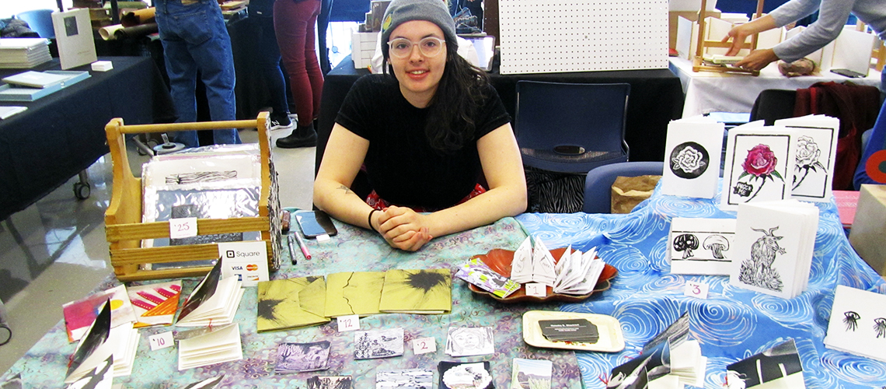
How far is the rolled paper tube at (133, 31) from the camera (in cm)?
396.5
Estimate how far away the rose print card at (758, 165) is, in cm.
137.5
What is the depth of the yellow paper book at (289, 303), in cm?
123.2
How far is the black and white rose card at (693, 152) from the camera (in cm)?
146.5
